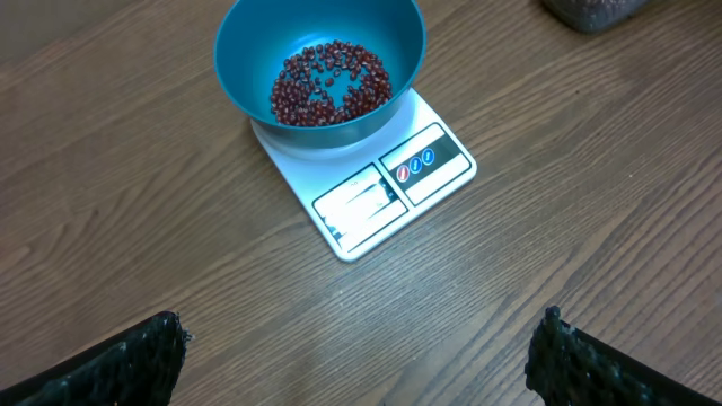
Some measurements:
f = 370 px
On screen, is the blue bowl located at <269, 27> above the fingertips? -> Yes.
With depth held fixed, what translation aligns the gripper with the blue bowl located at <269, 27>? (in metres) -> To center the blue bowl located at <269, 27> on the tool axis, the gripper moves 0.086 metres to the left and 0.070 metres up.
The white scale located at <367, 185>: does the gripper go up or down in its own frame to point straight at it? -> In gripper coordinates, pointing straight at the white scale located at <367, 185> requires the gripper to move down.
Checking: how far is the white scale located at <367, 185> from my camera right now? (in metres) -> The image puts the white scale located at <367, 185> at a depth of 0.328 metres.
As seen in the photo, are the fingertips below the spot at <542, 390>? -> No.
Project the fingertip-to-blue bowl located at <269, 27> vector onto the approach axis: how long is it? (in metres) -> To be level with the blue bowl located at <269, 27>, the gripper must still advance 0.301 metres.
